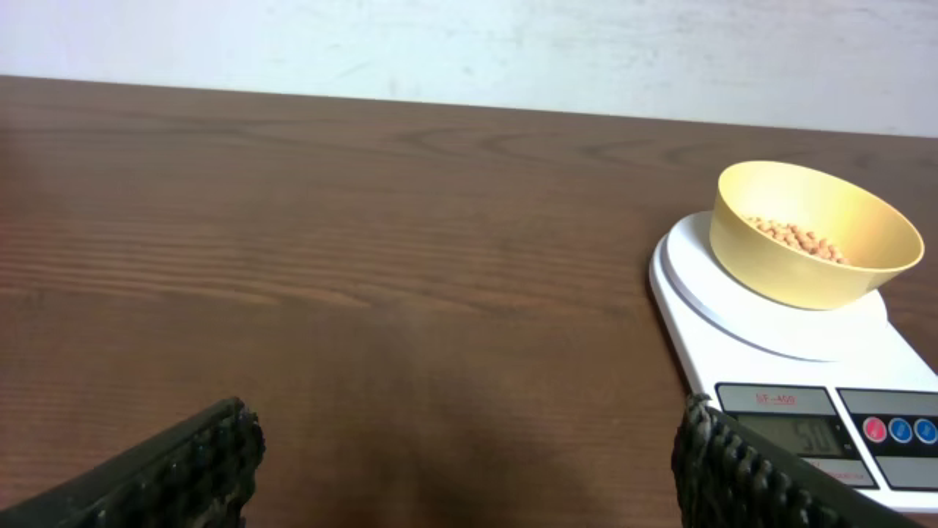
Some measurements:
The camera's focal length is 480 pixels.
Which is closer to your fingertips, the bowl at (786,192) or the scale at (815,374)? the scale
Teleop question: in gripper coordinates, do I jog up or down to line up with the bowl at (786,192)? down
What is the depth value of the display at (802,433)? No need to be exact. approx. 25 centimeters
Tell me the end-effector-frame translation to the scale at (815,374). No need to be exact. 20 centimeters right; 11 centimeters down; 15 centimeters forward
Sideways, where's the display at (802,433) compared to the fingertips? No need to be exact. 18 centimeters right
